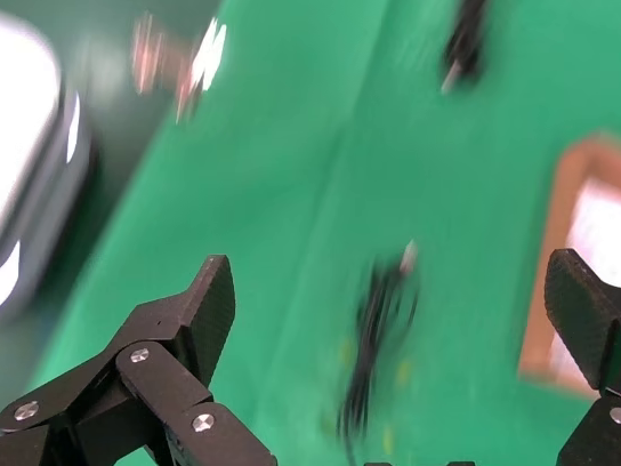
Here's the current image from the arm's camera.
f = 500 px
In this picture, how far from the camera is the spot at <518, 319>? 45.4 centimetres
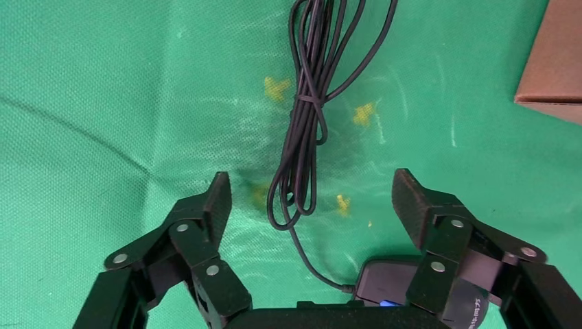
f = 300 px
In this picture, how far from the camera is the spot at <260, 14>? 15.5 centimetres
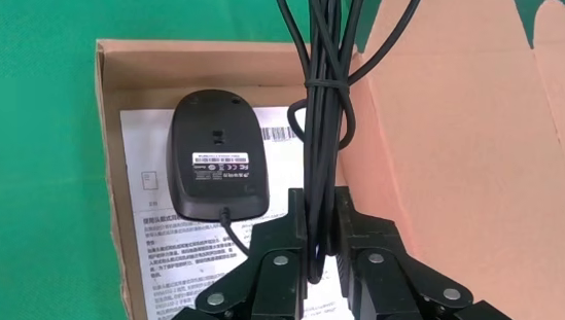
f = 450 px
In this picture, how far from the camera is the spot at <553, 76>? 41.0 centimetres
